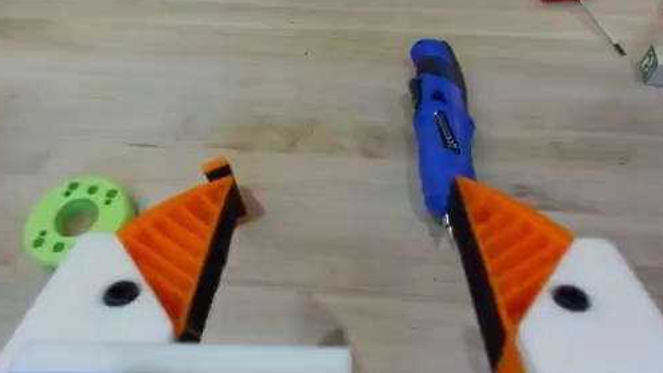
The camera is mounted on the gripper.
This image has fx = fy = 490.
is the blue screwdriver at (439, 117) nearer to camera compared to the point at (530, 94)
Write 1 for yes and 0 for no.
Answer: 1
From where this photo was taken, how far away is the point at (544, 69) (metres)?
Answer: Approximately 0.525 m.
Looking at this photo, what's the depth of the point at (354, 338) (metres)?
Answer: Looks like 0.386 m.
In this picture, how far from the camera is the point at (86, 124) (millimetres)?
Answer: Its depth is about 510 mm.
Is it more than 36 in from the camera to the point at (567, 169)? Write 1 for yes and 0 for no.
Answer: 0
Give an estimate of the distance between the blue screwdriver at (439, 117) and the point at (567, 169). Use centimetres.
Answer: Around 13.2 cm, point to point.
